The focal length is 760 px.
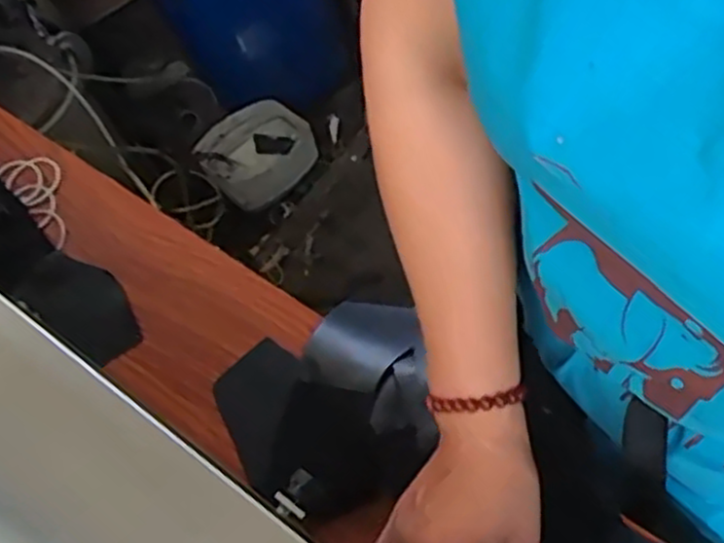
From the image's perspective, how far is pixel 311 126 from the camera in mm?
1531

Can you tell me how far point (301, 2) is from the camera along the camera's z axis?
1481 millimetres

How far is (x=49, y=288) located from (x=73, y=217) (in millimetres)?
69

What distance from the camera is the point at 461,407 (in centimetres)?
41.5

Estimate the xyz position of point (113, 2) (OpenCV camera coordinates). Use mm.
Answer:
(-465, -509, 1560)

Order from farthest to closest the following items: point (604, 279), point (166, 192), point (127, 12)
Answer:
point (127, 12), point (166, 192), point (604, 279)

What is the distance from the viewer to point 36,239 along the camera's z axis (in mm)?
679

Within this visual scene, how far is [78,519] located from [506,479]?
27.7 centimetres

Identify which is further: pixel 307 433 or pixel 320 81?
pixel 320 81

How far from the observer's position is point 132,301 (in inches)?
25.03

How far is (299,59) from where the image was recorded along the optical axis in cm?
157.3

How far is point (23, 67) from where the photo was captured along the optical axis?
122.6cm

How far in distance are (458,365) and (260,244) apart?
3.645ft

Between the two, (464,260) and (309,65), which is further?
(309,65)

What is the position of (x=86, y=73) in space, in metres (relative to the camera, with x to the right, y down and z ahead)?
(-0.444, -0.320, 1.335)

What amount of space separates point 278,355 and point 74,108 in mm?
869

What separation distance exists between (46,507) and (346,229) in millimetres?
1007

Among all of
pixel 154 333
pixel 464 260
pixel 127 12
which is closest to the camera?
pixel 464 260

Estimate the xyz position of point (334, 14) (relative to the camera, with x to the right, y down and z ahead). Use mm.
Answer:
(-49, -515, 1586)

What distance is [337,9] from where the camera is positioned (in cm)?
158.9

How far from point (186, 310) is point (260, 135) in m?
0.913

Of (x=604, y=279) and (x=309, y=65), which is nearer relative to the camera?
(x=604, y=279)

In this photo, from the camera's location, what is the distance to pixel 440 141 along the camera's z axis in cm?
37.7
